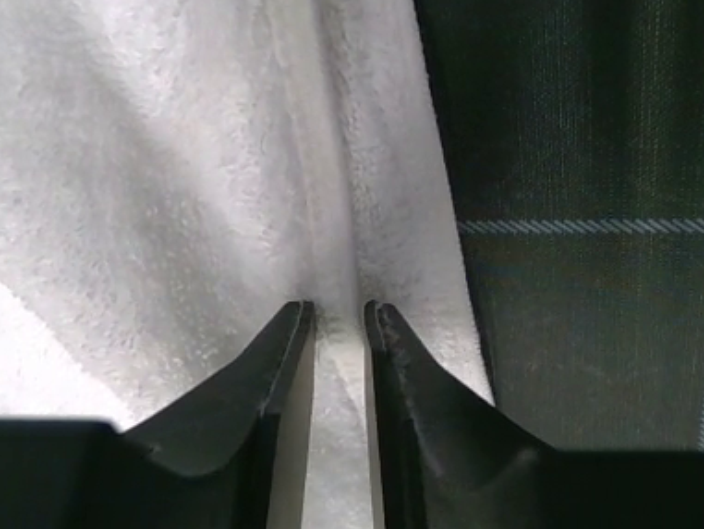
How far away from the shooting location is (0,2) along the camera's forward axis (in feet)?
0.429

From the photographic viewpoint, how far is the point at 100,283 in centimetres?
16.9

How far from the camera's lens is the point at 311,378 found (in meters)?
0.136

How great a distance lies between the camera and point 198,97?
5.19 inches

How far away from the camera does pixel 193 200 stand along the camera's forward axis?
5.78 inches

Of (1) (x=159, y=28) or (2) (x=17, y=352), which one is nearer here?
(1) (x=159, y=28)

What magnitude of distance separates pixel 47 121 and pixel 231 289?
0.169 feet

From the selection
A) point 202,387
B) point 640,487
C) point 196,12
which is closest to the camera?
point 640,487

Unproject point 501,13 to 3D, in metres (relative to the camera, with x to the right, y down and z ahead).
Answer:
(0.024, -0.040, 0.113)

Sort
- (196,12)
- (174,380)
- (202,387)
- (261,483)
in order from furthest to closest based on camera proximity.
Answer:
(174,380), (196,12), (202,387), (261,483)

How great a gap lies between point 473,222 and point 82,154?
0.081m

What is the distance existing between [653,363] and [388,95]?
3.07 inches

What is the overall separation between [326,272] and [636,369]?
0.068 metres

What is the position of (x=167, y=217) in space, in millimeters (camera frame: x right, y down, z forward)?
(-39, -10, 152)

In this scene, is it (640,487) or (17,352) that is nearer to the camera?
(640,487)

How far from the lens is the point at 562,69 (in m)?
0.116

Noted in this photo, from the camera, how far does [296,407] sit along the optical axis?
0.348 feet

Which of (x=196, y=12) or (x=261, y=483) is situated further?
(x=196, y=12)

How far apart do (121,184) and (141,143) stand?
0.042ft

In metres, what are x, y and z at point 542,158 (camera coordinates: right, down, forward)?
(0.033, -0.019, 0.127)

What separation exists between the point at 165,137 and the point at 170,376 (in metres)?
0.068

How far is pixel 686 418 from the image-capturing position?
0.156 m

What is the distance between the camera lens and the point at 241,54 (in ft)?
0.411
